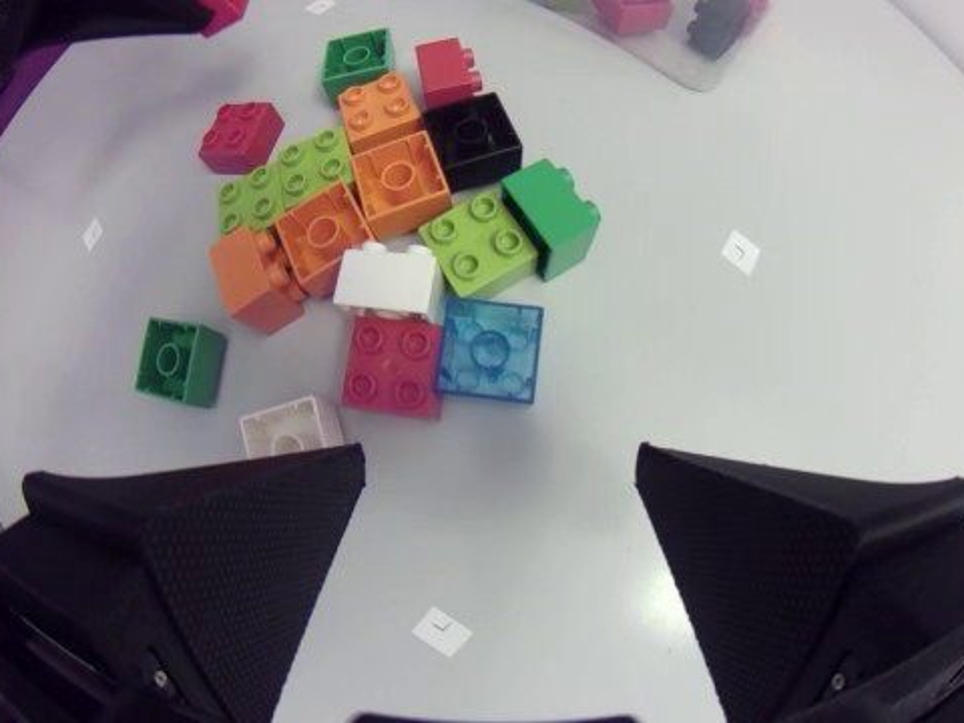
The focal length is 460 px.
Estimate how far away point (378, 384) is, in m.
0.145
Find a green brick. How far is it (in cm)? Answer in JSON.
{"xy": [183, 350], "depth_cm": 14.9}
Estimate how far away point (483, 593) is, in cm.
14.8
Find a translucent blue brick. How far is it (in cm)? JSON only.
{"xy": [491, 344], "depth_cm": 14.7}
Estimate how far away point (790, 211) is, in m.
0.182
